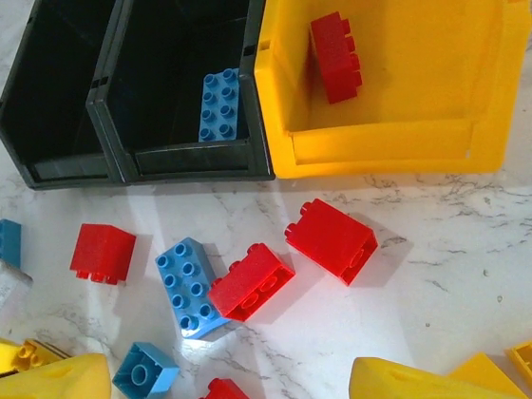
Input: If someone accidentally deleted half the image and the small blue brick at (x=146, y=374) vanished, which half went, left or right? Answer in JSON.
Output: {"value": "left"}
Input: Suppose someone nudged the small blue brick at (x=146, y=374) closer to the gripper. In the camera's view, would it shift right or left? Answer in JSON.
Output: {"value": "right"}
